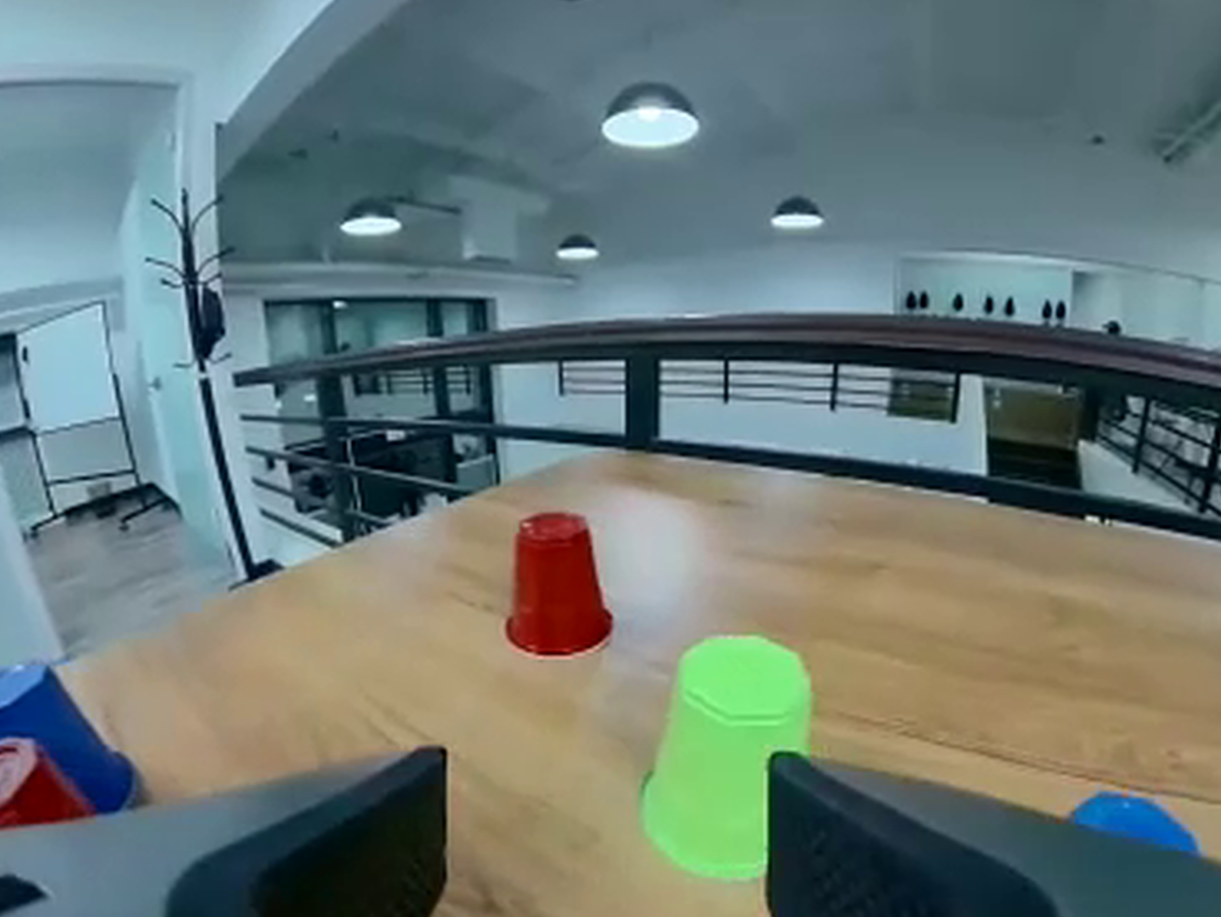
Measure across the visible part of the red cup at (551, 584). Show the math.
True span ≈ 5.1 cm
Edges: (514, 584), (597, 584)
Span in the image = 597 - 514 = 83 px
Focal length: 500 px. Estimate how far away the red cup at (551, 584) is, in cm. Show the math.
Depth = focal length × true span / span in the image = 500 × 5.1 / 83 = 30.7 cm
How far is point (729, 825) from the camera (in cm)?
16.4
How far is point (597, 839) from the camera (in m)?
0.19
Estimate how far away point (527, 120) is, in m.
4.11
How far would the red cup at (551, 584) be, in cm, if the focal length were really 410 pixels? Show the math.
Depth = focal length × true span / span in the image = 410 × 5.1 / 83 = 25.2 cm
